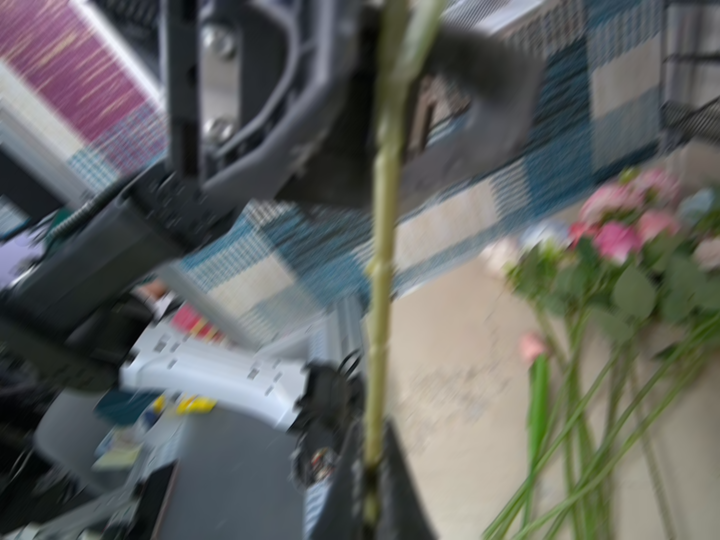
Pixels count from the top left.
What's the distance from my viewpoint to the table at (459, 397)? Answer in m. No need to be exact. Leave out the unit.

0.44

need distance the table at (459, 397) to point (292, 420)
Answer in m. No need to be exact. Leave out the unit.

0.24

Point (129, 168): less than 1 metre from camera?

yes

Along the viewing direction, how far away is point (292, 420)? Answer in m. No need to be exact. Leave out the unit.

0.38

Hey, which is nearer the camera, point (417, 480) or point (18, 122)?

point (417, 480)

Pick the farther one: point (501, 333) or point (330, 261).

point (330, 261)

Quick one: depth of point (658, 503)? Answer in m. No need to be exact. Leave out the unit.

0.28

